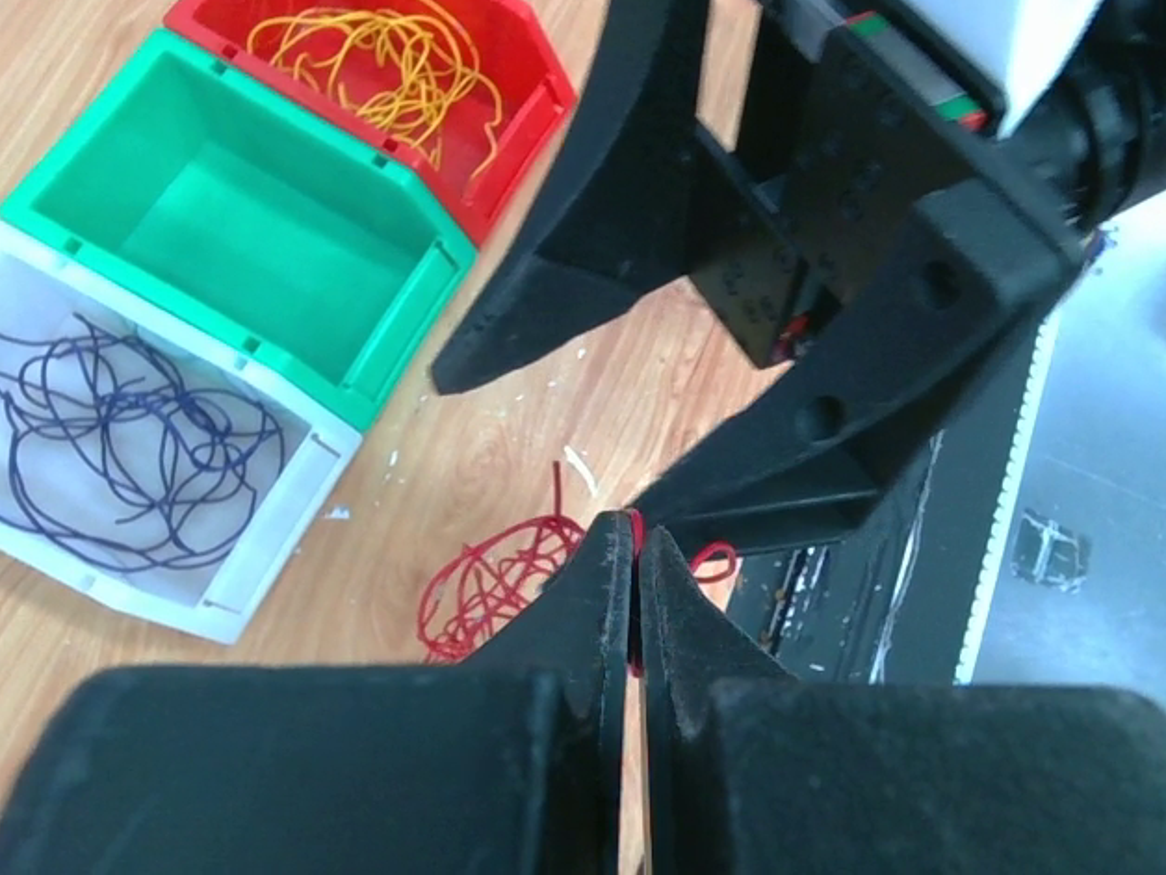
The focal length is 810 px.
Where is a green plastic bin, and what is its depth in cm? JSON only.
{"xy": [199, 192], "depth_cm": 45.1}
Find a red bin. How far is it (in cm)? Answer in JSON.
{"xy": [517, 47], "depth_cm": 45.5}
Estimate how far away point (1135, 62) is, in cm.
16.8
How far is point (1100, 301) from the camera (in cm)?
58.9
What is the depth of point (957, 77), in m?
0.134
